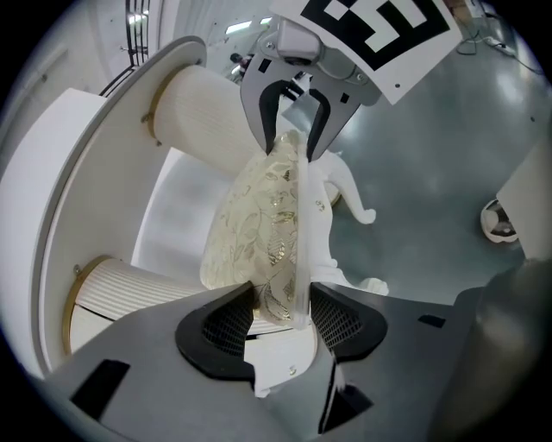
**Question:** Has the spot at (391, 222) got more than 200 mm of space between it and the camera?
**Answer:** yes

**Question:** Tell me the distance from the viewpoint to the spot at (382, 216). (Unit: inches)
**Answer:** 16.0 in

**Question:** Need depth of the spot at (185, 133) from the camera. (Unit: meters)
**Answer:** 0.288 m

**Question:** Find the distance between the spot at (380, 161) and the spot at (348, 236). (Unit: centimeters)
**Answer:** 36.2 cm

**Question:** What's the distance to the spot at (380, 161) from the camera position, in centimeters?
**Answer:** 44.8 cm

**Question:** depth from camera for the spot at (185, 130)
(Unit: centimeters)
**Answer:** 28.0 cm

